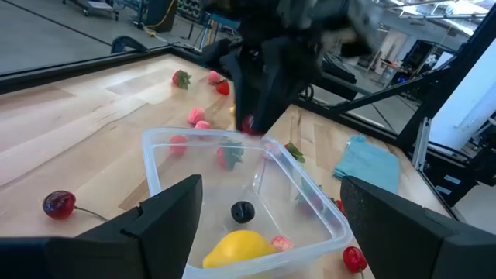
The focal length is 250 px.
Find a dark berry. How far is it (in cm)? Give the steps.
Pixel: (242, 209)
Edge pixels: (231, 211), (254, 211)
Apparent size = 254 - 231 = 23 px
True size ~ 2.7 cm
Depth = focal length * true size / apparent size = 250 * 2.7 / 23 = 29.3 cm
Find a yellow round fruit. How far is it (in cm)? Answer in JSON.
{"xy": [243, 245], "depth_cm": 20.7}
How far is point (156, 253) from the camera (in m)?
0.065
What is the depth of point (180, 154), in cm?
28.6
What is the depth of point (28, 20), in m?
2.472
